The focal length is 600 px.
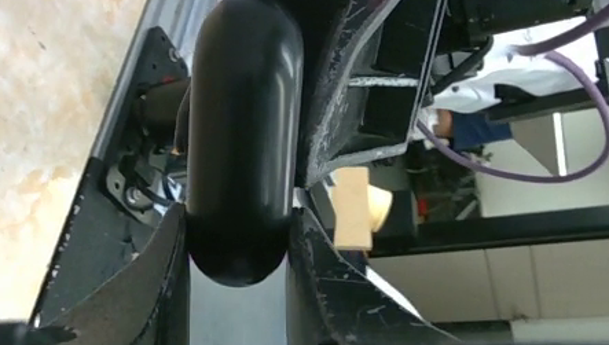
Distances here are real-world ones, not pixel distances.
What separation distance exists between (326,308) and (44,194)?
378mm

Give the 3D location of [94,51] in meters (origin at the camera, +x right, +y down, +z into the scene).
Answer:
(-0.182, -0.104, 0.492)

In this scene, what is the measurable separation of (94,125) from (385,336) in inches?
17.67

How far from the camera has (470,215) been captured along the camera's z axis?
4.717 meters

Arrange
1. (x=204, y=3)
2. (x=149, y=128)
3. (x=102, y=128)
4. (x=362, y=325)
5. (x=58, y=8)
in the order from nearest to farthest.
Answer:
1. (x=362, y=325)
2. (x=58, y=8)
3. (x=102, y=128)
4. (x=149, y=128)
5. (x=204, y=3)

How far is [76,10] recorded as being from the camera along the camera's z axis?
1.552 ft

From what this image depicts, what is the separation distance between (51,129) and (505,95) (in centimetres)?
38.7

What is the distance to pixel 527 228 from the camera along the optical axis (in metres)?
4.345

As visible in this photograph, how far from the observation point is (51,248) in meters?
0.416

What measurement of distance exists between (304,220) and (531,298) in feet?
14.994

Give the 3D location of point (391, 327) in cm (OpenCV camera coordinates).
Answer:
(1.1, 2.0, 7.9)

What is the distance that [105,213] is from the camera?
476 mm

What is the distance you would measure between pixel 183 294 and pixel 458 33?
0.233 meters

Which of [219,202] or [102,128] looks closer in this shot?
[219,202]

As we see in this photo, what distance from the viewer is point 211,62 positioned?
119 millimetres

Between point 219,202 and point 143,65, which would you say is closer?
point 219,202

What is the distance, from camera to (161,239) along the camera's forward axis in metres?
0.117

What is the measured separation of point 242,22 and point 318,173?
4.9 centimetres

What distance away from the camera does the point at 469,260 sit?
4.423 m

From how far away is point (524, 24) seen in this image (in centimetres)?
27.7

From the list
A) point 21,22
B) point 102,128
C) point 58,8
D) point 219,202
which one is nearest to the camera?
point 219,202

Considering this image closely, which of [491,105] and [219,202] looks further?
[491,105]

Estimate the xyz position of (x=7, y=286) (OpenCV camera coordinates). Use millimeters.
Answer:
(-194, 75, 372)
